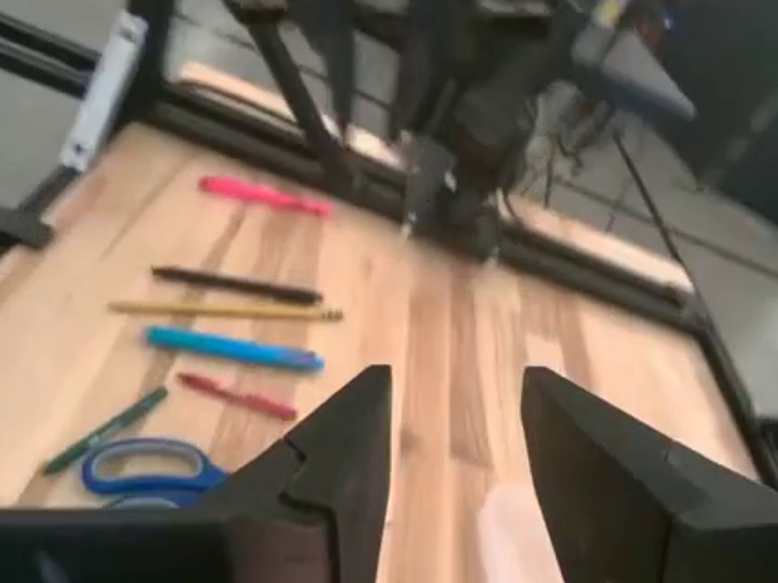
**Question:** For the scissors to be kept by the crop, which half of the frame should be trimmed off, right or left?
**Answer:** Right

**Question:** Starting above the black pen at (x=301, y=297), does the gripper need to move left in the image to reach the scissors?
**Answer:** Yes

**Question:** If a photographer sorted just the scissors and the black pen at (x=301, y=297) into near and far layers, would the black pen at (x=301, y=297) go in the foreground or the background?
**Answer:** The background

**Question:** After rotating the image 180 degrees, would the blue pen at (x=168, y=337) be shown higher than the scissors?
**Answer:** No

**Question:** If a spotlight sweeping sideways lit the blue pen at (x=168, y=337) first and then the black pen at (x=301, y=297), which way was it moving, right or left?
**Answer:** Right

